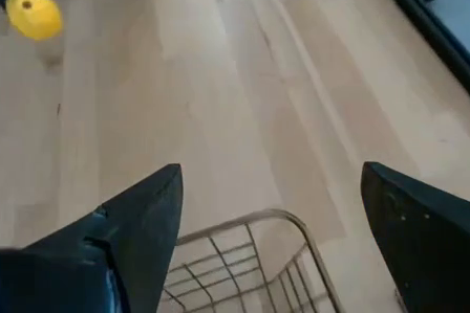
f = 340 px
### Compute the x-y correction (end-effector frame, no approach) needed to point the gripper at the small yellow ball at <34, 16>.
8.2 inches to the left; 1.5 inches up

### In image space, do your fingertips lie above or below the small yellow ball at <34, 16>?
below

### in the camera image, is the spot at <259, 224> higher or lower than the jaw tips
lower

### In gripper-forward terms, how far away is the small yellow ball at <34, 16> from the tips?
9.9 inches

